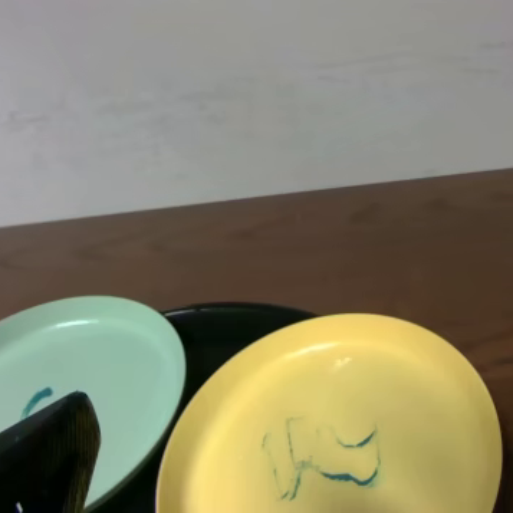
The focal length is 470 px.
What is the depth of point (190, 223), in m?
0.583
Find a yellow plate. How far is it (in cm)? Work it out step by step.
Location: (341, 421)
Edge pixels: (184, 413), (495, 413)
Size in pixels = 495 - 184 = 311 px
Actual size ≈ 17.8 cm
Distance = focal length * actual size / size in pixels = 470 * 17.8 / 311 = 26.9 cm
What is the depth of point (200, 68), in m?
0.543
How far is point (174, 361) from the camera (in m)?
0.323
